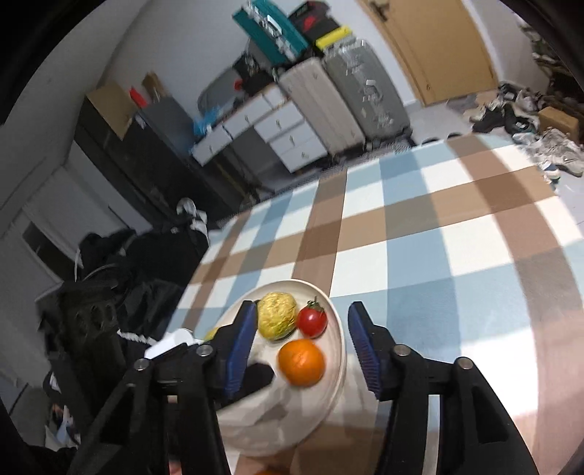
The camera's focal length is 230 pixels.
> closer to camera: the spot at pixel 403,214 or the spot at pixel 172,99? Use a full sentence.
Weighing the spot at pixel 403,214 against the spot at pixel 172,99 for camera distance, the nearer is the spot at pixel 403,214.
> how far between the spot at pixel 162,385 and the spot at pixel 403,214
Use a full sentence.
The straight-line distance between the spot at pixel 162,385 and the spot at pixel 403,214 is 28.1 centimetres.
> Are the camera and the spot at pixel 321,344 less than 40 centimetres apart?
yes
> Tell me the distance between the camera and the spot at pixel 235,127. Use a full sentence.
The spot at pixel 235,127 sits 146.6 centimetres from the camera.
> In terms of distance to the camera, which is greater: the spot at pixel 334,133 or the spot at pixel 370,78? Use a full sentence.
Between the spot at pixel 334,133 and the spot at pixel 370,78, the more distant from the lens is the spot at pixel 334,133.
